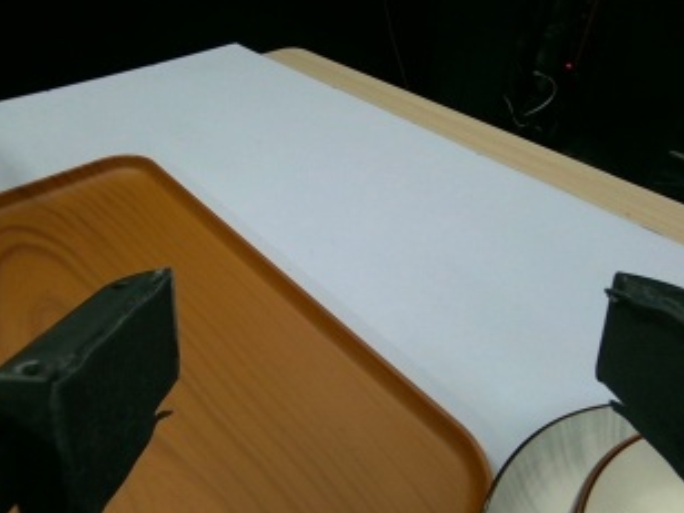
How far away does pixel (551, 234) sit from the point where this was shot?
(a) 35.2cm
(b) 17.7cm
a
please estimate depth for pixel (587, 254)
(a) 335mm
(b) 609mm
a
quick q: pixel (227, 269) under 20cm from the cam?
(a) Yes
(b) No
b
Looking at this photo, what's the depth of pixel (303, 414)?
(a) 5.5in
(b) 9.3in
b
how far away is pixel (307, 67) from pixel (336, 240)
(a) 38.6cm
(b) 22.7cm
a
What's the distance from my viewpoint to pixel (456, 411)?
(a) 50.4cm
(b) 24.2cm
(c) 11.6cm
b
